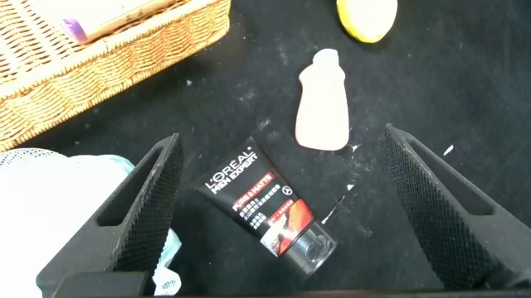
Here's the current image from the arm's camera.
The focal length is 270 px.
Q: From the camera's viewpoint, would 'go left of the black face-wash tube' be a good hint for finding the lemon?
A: no
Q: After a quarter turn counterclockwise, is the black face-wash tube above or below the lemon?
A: below
